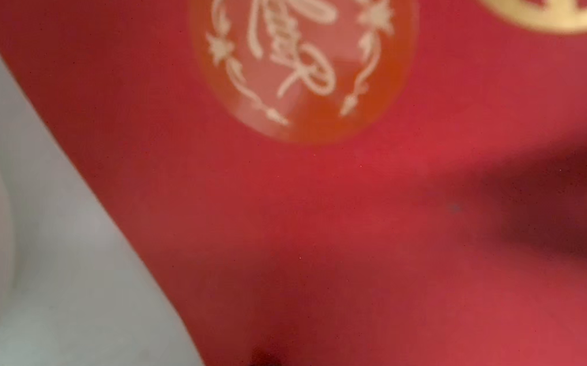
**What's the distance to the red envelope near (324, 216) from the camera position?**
3.5 in

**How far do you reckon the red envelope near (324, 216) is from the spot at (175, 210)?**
1.3 in

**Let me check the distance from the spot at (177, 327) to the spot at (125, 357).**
0.6 in

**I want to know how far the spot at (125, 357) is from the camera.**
3.7 in

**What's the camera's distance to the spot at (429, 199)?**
3.5 in

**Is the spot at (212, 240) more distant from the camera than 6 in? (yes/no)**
no

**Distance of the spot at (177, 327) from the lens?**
3.6 in

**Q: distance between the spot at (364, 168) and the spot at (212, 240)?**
1.5 in

